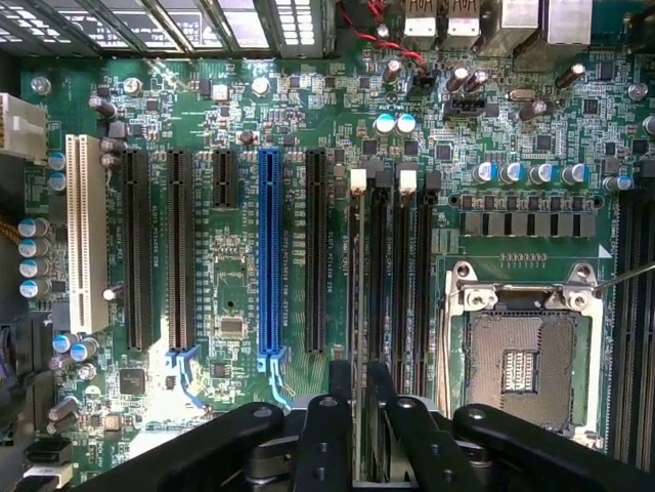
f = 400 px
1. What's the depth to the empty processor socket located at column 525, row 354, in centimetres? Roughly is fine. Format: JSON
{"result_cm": 19}
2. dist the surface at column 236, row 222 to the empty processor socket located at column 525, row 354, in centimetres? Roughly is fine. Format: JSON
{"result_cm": 15}
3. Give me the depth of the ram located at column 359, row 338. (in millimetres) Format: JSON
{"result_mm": 183}
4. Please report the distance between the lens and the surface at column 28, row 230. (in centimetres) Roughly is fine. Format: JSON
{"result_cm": 18}
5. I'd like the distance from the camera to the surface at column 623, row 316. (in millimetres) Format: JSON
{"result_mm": 181}
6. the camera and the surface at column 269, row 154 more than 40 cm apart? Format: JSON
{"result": false}
